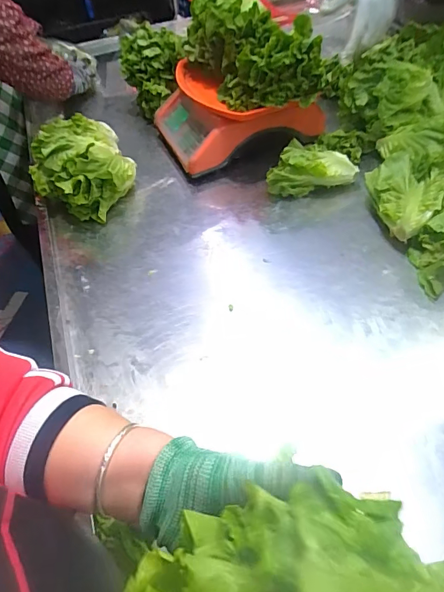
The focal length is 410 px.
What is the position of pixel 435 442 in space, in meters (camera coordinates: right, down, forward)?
(0.229, 0.158, 0.446)

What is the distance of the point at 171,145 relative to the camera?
860 mm

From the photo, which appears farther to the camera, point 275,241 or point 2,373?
point 275,241

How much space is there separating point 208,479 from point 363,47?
0.756 metres

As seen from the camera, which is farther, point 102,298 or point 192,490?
point 102,298

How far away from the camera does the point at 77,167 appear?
26.80 inches

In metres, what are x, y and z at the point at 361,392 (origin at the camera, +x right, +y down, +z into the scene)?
(0.166, 0.116, 0.490)

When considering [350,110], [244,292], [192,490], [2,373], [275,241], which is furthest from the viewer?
[350,110]

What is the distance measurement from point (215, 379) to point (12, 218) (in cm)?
106.0

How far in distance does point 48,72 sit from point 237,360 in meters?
0.794

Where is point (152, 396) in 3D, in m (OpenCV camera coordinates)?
(-0.087, 0.127, 0.507)

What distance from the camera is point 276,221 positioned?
707 mm

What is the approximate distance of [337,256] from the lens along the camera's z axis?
2.058ft

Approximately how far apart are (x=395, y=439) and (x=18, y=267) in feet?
6.139

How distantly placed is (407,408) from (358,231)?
1.005ft

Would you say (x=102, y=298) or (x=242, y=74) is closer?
(x=102, y=298)

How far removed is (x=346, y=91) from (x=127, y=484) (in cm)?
76.2

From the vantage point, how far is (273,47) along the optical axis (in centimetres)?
65.6

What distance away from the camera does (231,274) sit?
62.3cm

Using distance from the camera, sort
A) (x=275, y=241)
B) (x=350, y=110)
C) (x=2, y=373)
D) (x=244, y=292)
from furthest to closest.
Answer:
1. (x=350, y=110)
2. (x=275, y=241)
3. (x=244, y=292)
4. (x=2, y=373)

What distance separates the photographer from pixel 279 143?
2.639 feet

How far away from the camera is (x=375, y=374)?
19.69 inches

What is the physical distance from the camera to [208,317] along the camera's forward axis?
572 millimetres
